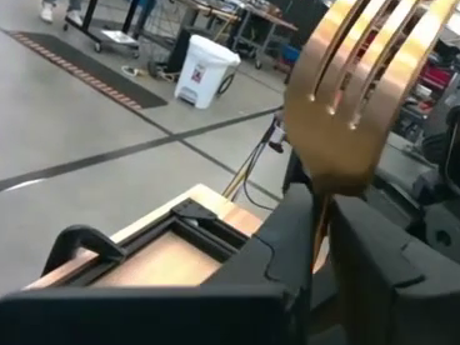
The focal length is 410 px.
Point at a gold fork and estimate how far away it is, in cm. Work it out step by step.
Location: (339, 121)
Edge pixels: (310, 38), (408, 90)
Size in pixels = sqrt((408 - 310)^2 + (90 - 38)^2) = 111 px
Actual size: about 2.9 cm
Depth = focal length * actual size / size in pixels = 410 * 2.9 / 111 = 10.7 cm
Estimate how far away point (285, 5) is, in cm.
502.6
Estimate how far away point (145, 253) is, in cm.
55.3
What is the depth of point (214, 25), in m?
4.706
